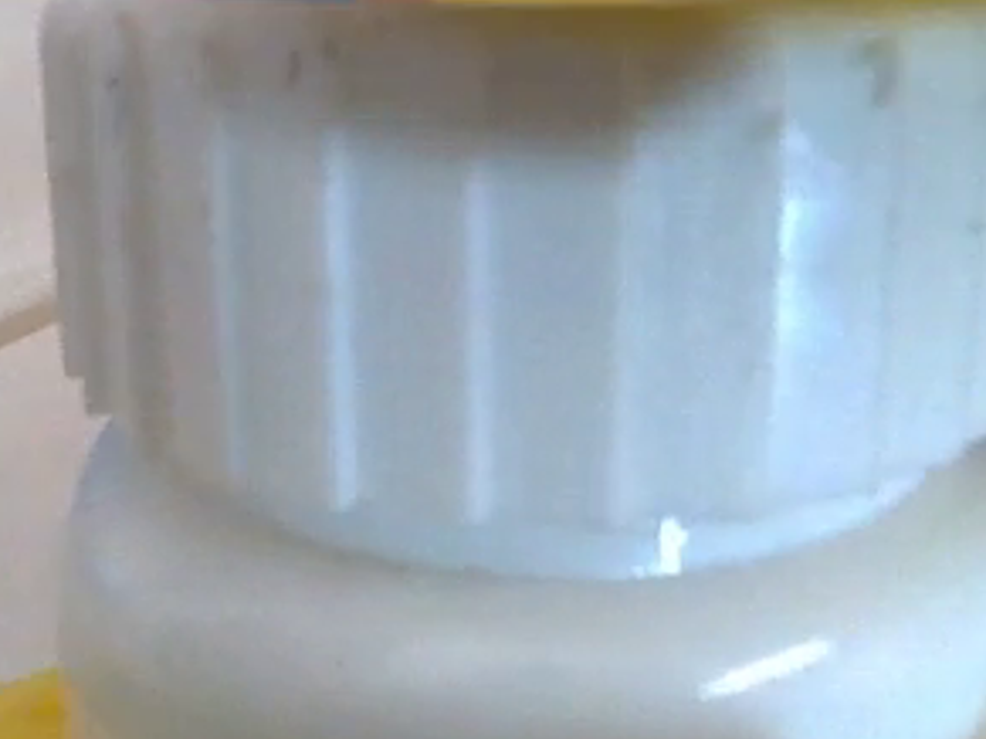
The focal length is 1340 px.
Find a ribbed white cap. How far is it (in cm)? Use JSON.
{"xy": [418, 266], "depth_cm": 4.7}
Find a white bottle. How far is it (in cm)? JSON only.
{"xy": [560, 557], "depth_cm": 5.0}
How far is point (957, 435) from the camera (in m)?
0.055
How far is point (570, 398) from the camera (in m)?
0.048
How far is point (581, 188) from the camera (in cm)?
4.6
